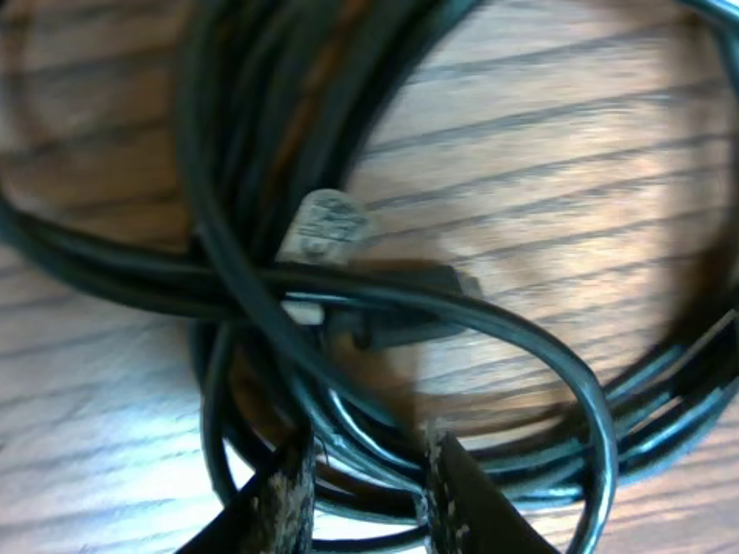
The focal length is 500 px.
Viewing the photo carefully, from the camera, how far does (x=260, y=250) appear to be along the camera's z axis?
79 mm

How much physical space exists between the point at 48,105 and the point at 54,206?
0.048ft

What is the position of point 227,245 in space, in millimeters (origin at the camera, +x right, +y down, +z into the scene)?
(-21, -5, 73)

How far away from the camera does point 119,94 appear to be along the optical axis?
0.071m

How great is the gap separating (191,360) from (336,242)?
0.033m

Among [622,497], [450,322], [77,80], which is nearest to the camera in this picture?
[77,80]

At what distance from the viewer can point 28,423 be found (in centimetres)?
8.7

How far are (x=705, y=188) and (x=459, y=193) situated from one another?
0.053 metres

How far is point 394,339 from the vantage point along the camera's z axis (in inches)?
3.57

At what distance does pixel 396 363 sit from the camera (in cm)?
9.7

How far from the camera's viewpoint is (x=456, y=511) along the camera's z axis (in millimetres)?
68

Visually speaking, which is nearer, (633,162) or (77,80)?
(77,80)

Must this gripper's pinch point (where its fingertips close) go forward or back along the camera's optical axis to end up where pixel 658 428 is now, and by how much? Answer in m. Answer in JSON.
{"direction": "forward", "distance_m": 0.018}

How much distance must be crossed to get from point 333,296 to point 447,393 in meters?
0.038

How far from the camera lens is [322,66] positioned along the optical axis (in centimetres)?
7.2

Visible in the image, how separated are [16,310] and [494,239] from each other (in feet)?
0.268

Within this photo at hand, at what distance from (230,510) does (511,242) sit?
0.214 feet

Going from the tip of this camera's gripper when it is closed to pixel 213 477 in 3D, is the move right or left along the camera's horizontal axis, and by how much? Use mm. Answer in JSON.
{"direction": "left", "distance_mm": 29}

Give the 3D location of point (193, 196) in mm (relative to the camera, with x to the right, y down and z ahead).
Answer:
(-25, -11, 71)

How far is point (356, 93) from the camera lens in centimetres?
7.2

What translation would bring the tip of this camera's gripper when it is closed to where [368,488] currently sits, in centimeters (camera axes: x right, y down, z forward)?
(0.0, 1.2, 1.2)

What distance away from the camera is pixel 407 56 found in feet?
0.237

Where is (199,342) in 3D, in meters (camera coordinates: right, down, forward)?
(-0.029, 0.011, 0.085)

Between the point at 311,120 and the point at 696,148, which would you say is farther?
the point at 696,148

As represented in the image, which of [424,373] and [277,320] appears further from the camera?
[424,373]

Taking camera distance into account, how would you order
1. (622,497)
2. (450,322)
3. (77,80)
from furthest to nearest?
(622,497)
(450,322)
(77,80)

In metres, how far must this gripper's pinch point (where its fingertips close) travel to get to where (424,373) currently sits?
0.019
